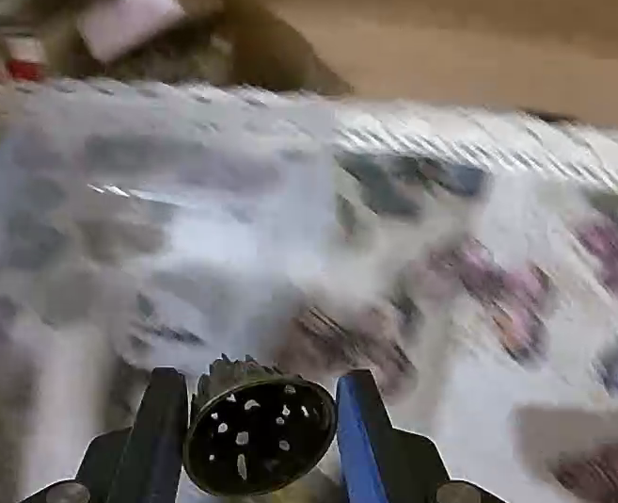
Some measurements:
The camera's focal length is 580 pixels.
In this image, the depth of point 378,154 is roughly 33 centimetres.
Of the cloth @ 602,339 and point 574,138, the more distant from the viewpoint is point 574,138.
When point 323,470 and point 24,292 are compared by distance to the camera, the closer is point 323,470.
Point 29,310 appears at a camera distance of 28 centimetres.
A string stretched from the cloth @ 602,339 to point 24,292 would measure 30 centimetres.
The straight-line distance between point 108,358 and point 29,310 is 8 centimetres.
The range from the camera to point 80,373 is 22 centimetres.
